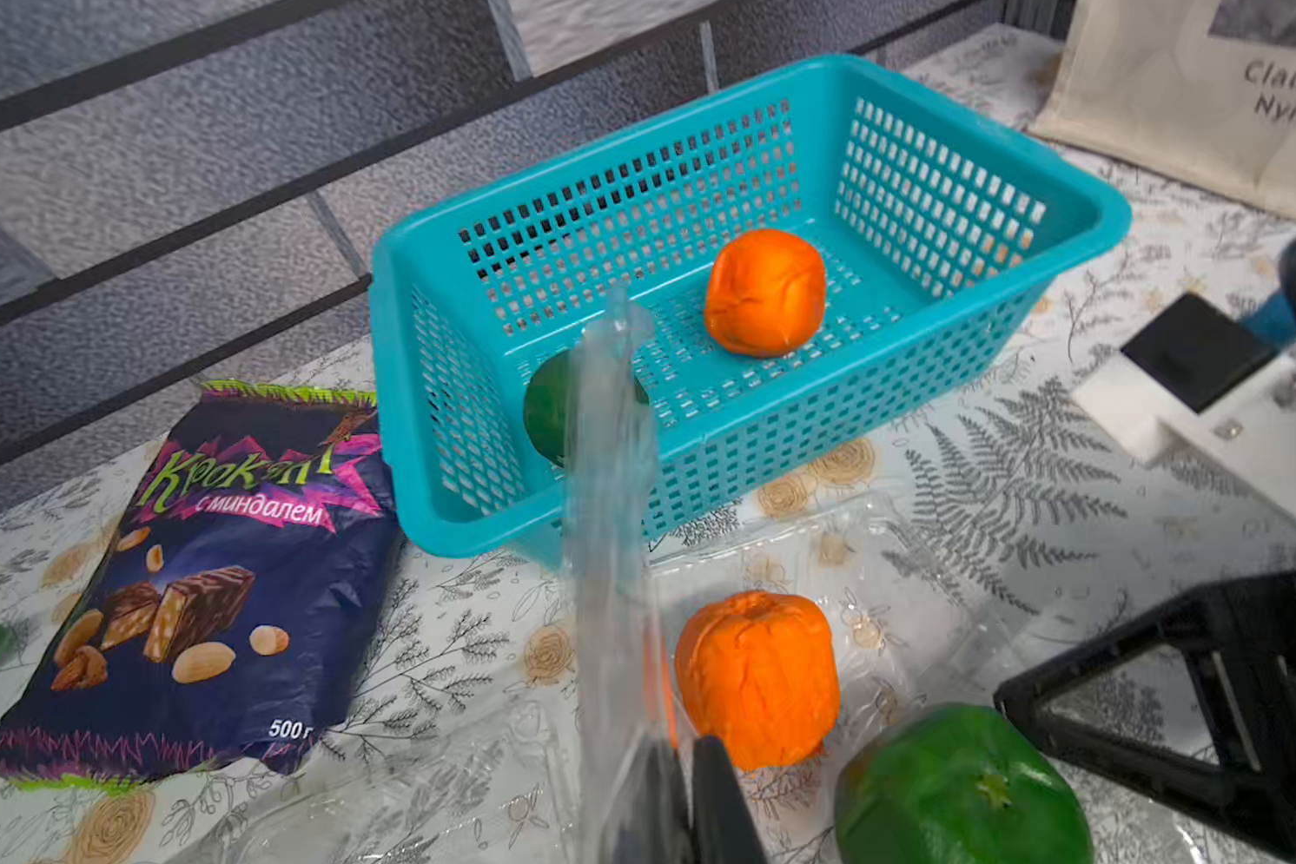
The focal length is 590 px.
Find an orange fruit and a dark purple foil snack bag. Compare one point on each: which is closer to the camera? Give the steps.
Orange fruit: pixel (764, 306), depth ~ 33.8 cm
Dark purple foil snack bag: pixel (202, 656), depth ~ 27.0 cm
Comparison: 27.0 < 33.8
Closer to the camera: dark purple foil snack bag
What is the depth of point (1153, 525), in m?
0.282
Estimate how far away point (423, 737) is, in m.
0.282
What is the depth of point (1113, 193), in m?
0.273
